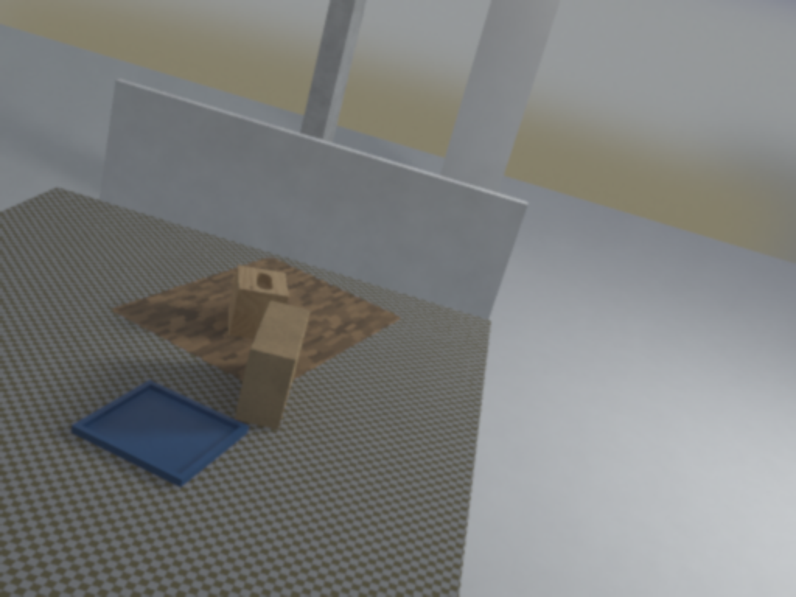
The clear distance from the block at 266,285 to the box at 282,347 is 2.9 in.
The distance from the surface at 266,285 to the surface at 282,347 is 10.4 in.
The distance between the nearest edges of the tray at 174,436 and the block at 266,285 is 7.6 in.
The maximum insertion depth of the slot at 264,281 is 0.6 in.
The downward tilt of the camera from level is 22°.
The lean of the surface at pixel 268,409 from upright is 0°.
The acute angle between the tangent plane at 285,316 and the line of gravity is 90°.
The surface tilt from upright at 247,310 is 0°.
